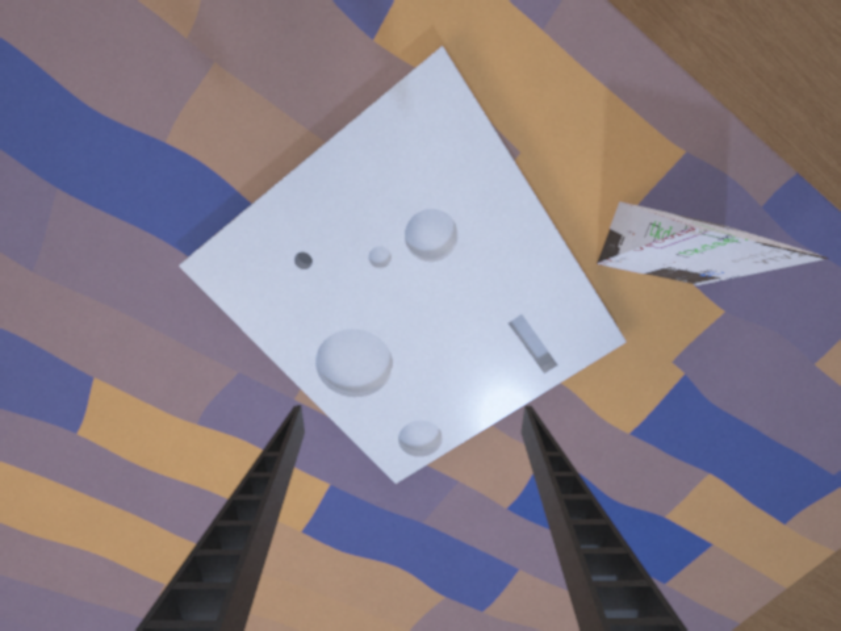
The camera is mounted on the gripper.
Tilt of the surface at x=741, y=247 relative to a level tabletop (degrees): 62
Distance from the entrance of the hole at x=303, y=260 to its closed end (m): 0.013
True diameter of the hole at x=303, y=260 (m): 0.011
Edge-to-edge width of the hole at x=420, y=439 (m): 0.032
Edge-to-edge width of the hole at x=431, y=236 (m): 0.032
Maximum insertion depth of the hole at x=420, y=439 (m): 0.007
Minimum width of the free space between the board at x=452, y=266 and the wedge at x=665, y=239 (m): 0.012
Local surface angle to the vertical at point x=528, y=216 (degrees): 90
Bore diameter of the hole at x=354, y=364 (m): 0.052
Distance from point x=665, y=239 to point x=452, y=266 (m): 0.117
